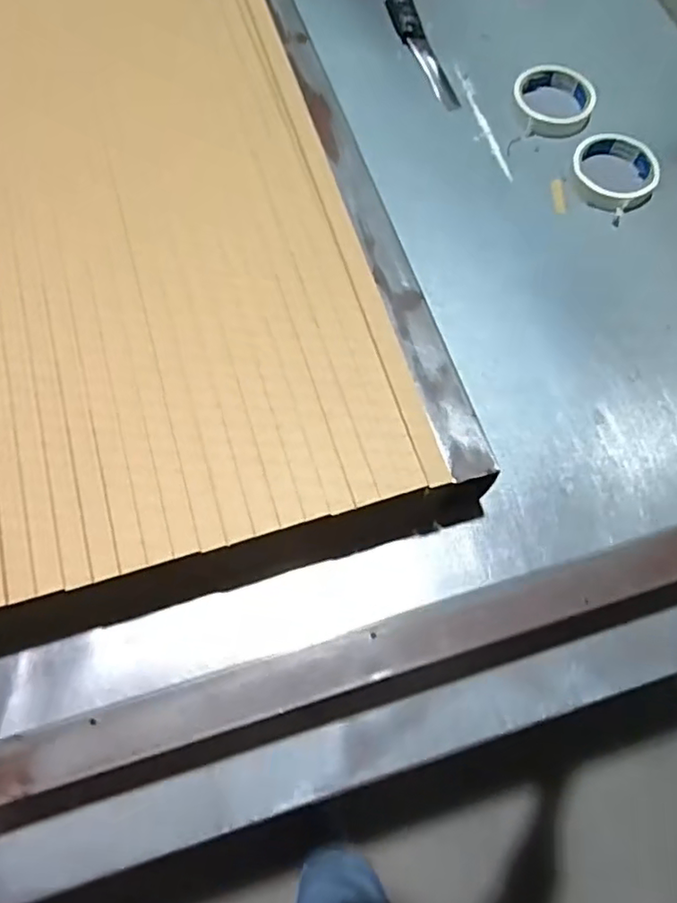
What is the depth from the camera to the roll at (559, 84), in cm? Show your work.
Edges: (513, 101), (597, 101)
Physical size across the line of sight ≈ 9.6 cm
Size in pixels = 597 - 513 = 84 px
Focal length ≈ 620 px
Depth = focal length × physical size / size in pixels = 620 × 9.6 / 84 = 70.9 cm
